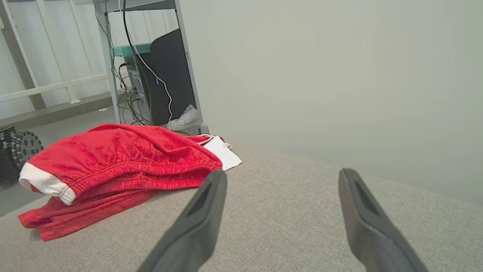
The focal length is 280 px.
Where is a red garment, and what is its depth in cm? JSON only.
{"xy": [101, 171], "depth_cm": 35.6}
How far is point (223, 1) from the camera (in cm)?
82.2
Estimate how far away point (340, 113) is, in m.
0.726
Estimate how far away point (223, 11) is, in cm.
83.8
